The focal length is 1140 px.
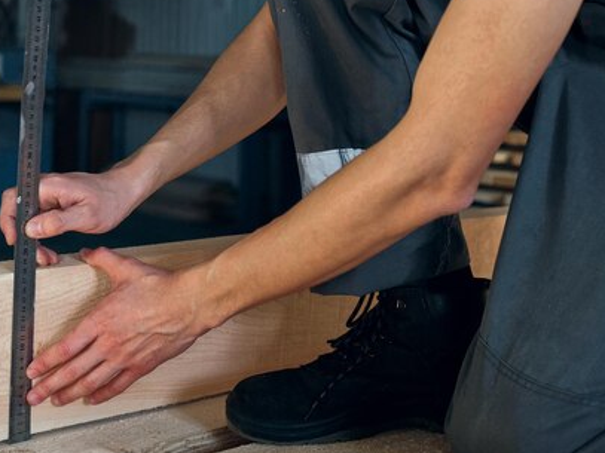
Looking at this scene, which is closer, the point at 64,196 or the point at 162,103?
the point at 64,196

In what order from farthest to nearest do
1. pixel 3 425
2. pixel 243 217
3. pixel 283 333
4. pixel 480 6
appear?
pixel 243 217 > pixel 283 333 > pixel 3 425 > pixel 480 6

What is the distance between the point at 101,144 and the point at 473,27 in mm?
3147

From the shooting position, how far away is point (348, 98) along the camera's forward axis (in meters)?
1.43

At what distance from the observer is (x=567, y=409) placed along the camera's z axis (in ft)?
3.92

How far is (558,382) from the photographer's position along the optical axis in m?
1.19

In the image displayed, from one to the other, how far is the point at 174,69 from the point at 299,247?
309cm

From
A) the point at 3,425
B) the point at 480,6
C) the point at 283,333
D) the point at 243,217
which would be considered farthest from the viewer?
the point at 243,217

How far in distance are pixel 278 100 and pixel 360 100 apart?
0.83ft

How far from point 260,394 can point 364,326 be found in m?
0.17

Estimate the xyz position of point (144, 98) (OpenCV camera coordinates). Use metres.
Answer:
(-0.58, -0.47, 4.18)

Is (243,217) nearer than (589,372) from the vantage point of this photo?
No

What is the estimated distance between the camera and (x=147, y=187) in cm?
151

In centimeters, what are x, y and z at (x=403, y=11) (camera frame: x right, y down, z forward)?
(12, -26, 140)

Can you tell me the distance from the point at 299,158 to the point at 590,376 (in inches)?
19.2

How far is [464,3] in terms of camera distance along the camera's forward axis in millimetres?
1104

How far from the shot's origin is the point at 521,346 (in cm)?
121

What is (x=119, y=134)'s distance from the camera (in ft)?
13.6

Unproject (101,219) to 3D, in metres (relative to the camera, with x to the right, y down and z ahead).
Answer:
(-0.25, -0.01, 1.43)

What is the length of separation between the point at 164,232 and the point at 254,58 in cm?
260

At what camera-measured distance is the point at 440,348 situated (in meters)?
1.45

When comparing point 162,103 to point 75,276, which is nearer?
point 75,276

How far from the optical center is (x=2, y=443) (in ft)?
4.45
